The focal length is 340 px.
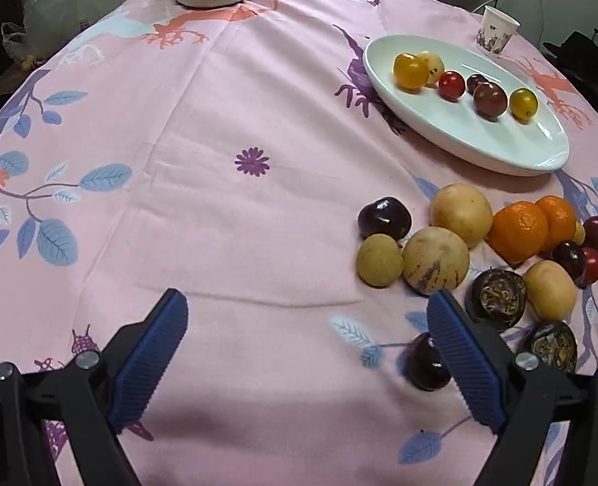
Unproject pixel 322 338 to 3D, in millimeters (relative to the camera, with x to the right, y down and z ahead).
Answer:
(12, 51, 173)

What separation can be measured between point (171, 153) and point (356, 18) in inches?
16.40

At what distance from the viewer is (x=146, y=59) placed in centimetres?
30.8

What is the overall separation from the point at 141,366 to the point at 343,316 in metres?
0.12

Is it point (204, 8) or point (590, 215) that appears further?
point (204, 8)

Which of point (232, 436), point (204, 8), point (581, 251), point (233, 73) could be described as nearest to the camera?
point (232, 436)

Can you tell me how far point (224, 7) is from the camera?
17.18 inches

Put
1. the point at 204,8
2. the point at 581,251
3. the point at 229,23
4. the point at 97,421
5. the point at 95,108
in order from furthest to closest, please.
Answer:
the point at 204,8 → the point at 229,23 → the point at 95,108 → the point at 581,251 → the point at 97,421

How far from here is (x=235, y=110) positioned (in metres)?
0.27

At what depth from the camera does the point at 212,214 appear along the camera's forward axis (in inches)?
8.26

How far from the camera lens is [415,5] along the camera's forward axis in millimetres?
547

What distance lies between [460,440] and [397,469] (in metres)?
0.04

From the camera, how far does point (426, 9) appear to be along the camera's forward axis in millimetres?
543

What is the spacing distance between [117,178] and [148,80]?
13.8 cm

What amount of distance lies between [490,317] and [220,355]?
0.15m

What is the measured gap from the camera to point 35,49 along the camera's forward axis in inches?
27.16

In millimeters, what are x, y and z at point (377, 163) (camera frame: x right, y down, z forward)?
(61, -61, 250)

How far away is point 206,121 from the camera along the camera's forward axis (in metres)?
0.26

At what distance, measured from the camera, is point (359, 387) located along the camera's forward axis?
0.16 metres

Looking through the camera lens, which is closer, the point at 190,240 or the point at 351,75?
the point at 190,240

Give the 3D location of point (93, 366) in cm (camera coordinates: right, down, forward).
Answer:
(-5.1, 3.3, 6.9)

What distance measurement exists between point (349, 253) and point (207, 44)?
0.31 meters
